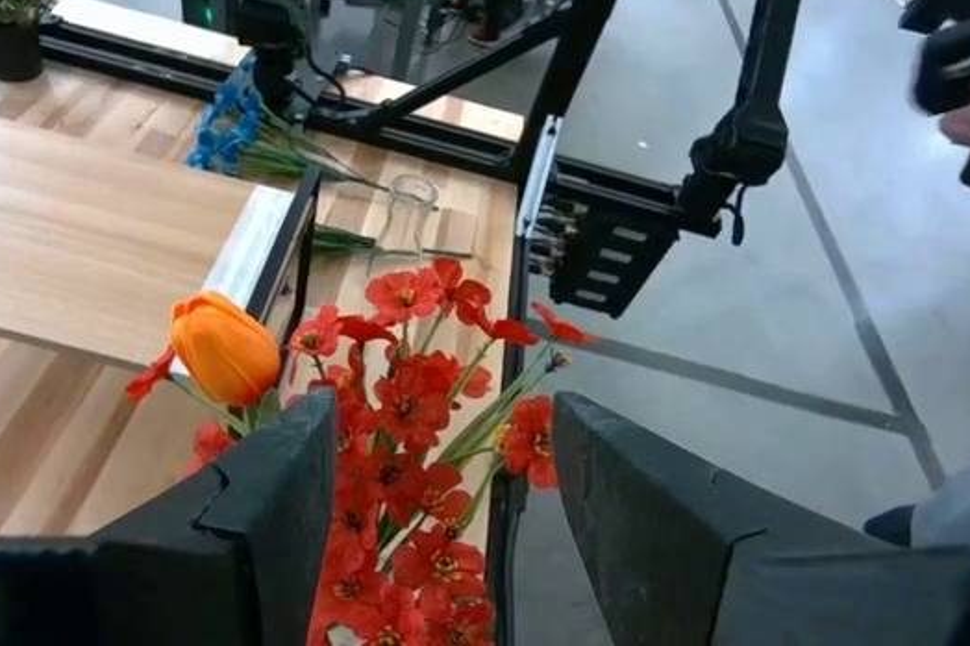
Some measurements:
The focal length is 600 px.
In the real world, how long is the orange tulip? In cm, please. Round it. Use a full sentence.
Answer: The object referred to as the orange tulip is roughly 4cm long.
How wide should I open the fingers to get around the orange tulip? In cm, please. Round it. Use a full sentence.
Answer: Measured across, the orange tulip comes to 3cm.
